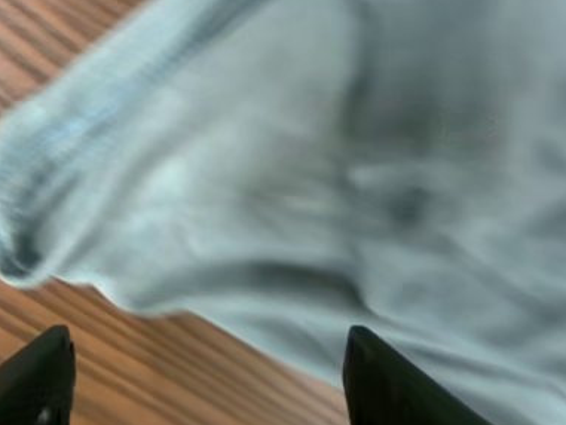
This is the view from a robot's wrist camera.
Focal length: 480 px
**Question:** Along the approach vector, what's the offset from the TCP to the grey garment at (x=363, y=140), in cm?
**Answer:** 5.2

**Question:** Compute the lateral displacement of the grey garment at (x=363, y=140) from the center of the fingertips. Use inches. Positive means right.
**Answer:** +1.6

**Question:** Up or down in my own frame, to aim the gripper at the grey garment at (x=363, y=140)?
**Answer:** up

